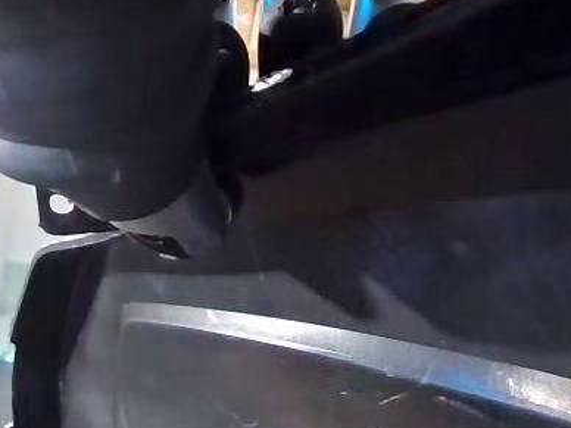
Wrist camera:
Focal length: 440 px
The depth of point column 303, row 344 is 10 centimeters.
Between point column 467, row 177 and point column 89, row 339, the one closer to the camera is point column 467, row 177.
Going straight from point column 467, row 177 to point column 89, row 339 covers 11 centimeters.
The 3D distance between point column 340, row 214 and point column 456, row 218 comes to 2 centimeters.
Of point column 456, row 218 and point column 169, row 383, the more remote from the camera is point column 169, row 383.
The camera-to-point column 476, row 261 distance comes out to 8 centimeters.
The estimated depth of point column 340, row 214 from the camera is 9 centimeters.
